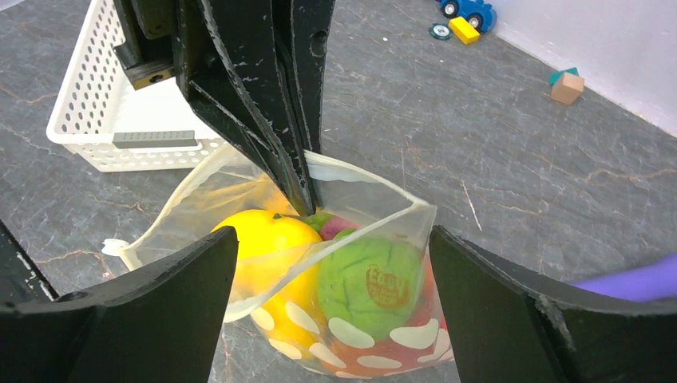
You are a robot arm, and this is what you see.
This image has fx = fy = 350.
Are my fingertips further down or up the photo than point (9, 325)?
Up

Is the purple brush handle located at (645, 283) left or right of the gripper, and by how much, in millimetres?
325 millimetres right

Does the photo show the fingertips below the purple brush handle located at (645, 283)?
No

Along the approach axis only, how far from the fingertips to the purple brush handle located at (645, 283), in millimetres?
Around 71 millimetres

